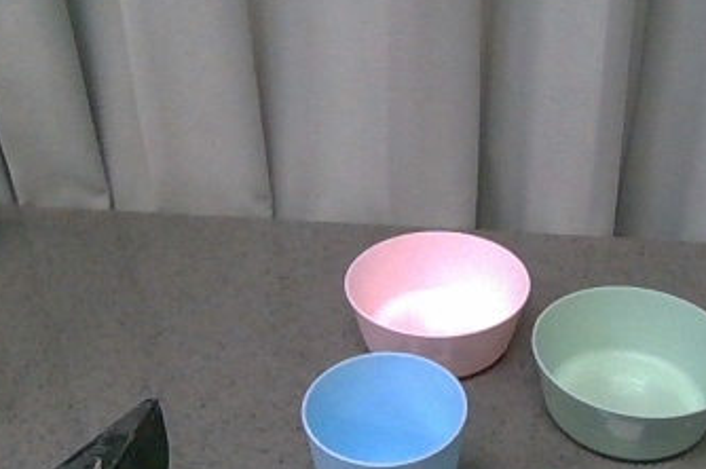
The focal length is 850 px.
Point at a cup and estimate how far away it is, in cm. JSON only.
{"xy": [385, 415], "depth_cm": 43.7}
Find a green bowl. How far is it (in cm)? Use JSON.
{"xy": [639, 366], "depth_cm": 53.4}
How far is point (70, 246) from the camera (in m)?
0.669
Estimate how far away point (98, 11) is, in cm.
63.1
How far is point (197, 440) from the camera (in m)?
0.487
